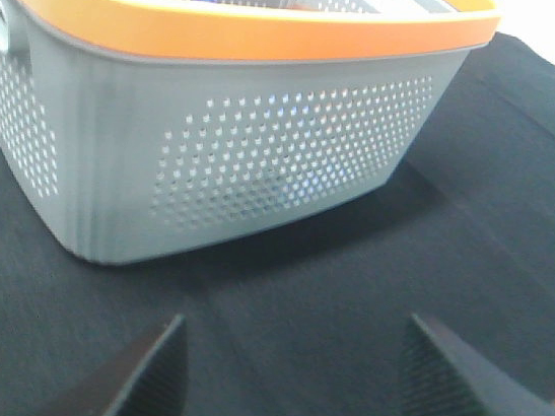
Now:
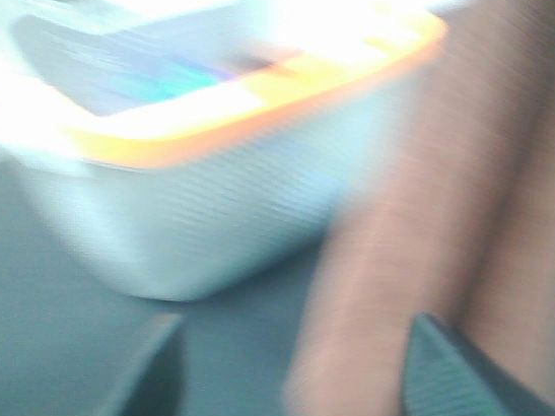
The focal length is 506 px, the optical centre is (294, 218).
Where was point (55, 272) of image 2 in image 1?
out of view
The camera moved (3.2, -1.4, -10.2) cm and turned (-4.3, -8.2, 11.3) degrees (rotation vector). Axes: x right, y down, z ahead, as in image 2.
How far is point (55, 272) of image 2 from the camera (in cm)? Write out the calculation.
Match in image 1: out of view, so can't triangulate
Depth: about 43.2 cm
